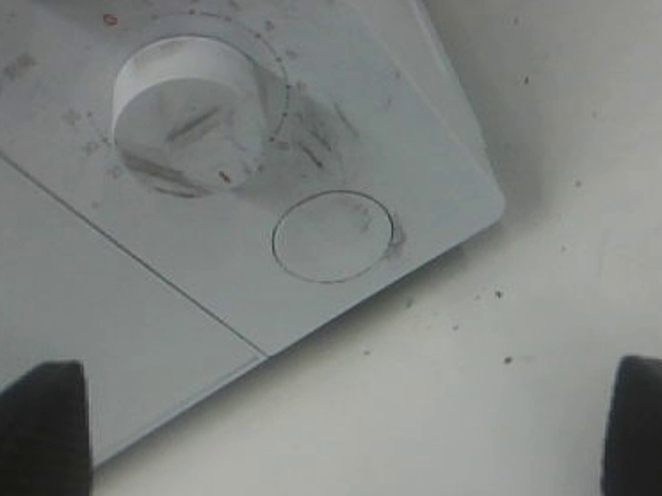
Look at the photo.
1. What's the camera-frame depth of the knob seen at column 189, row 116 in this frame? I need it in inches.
About 8.0 inches
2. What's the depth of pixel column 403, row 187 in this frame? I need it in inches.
About 9.9 inches
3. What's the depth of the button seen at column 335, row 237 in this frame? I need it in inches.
About 10.2 inches
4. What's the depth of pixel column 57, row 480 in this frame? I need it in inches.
About 4.3 inches
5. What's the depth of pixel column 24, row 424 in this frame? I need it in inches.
About 3.9 inches
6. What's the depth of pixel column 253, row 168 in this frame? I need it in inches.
About 8.5 inches
